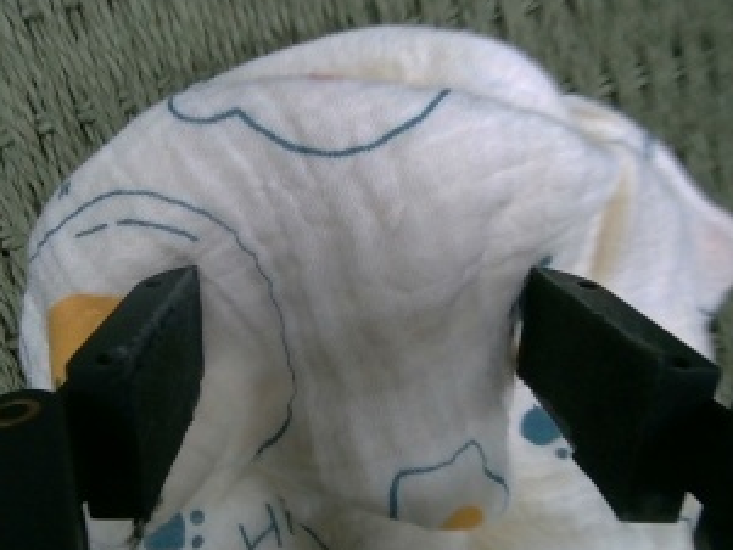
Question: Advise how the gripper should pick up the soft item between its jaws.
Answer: Close the jaws gently on a raised fold and lift slowly so it doesn't snag.

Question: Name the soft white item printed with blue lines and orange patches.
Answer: A piece of fabric

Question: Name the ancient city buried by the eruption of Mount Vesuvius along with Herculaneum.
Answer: Pompeii

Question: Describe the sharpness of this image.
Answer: Slightly soft and grainy

Question: How far does the spot at pixel [678, 378] sit from the cloth located at [373, 222]? A rough figure will do.
Answer: Best guess: 0.05 metres.

Question: Depth-wise, the spot at pixel [678, 378] or the cloth located at [373, 222]: which comes first?
Answer: That's the spot at pixel [678, 378].

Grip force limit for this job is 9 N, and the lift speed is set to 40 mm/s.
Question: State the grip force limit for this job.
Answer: 9 N

